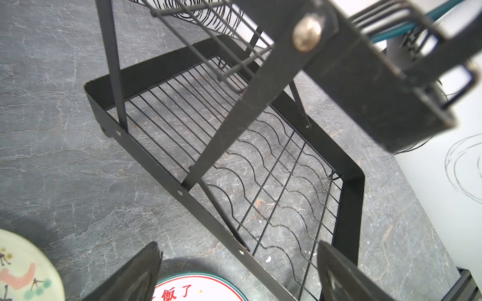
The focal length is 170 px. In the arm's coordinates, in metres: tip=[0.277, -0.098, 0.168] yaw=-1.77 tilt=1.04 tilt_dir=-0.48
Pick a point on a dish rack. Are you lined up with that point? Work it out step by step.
Dish rack: pixel (348, 198)
Where the gripper would land if it went straight down: (186, 250)
Error right in the picture ≈ 0.303 m
Error up in the picture ≈ 0.087 m
Picture right, in the arm's axes = (cos(yaw), sin(yaw)) = (cos(-1.77), sin(-1.77)) = (-0.198, -0.980)
Picture up, in the arm's axes = (-sin(yaw), cos(yaw)) = (0.980, -0.198)
Move = error right × picture right + error up × picture up = 0.303 × (-0.198, -0.980) + 0.087 × (0.980, -0.198) = (0.025, -0.314) m
Target = tip + move = (0.277, -0.098) + (0.025, -0.314) = (0.302, -0.412) m
Distance to move = √(0.025² + (-0.314)²) = 0.315 m
Lined up (within 0.02 m)? 0.315 ≥ 0.02, so no
